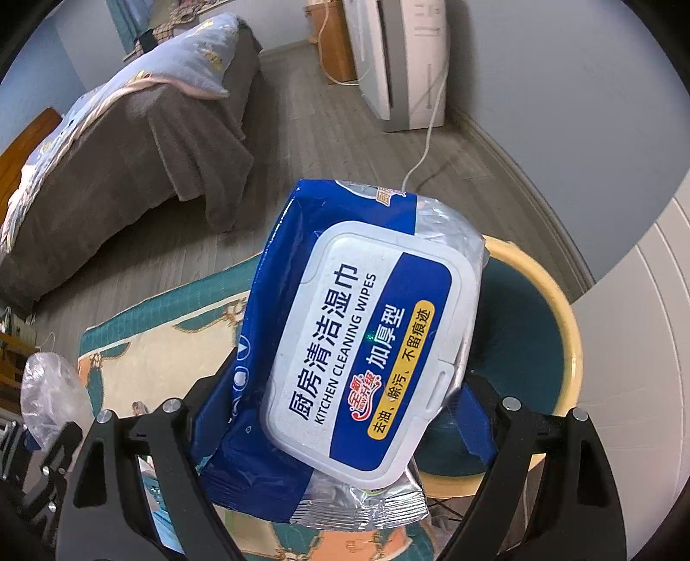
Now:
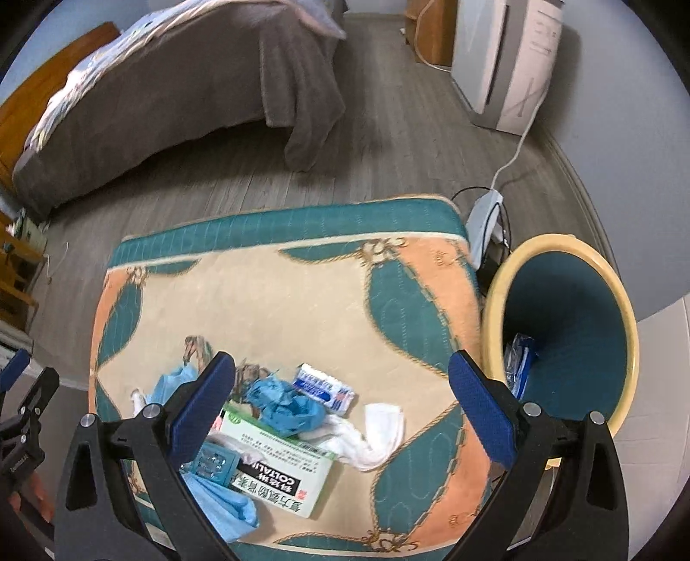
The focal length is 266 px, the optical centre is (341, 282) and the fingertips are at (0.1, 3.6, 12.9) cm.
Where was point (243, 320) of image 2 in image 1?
[162, 384]
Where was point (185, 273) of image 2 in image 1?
[124, 354]
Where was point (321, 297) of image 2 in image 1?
[206, 357]
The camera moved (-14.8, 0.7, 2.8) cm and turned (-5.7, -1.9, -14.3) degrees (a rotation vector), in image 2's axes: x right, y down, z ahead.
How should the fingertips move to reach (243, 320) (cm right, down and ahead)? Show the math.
Match in image 1: (162, 384)
Lens distortion: too large to triangulate
Estimated depth ≈ 26.2 cm
Right of the camera ≈ -10.3 cm
Down from the camera ≈ 4.0 cm
Offset = (right, down, depth) - fingertips = (-10.3, 4.0, 26.2) - (0.1, 3.6, 12.9) = (-10.4, 0.4, 13.3) cm
Between the fingers? no
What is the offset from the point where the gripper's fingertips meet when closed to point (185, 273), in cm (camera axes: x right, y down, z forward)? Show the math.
Match in image 1: (124, 354)
Lens distortion: too large to triangulate
Estimated depth ≈ 28.7 cm
Right of the camera ≈ -19.3 cm
Down from the camera ≈ -1.1 cm
Offset = (right, down, depth) - fingertips = (-19.3, -1.1, 28.7) - (0.1, 3.6, 12.9) = (-19.4, -4.7, 15.8) cm
Between the fingers? no
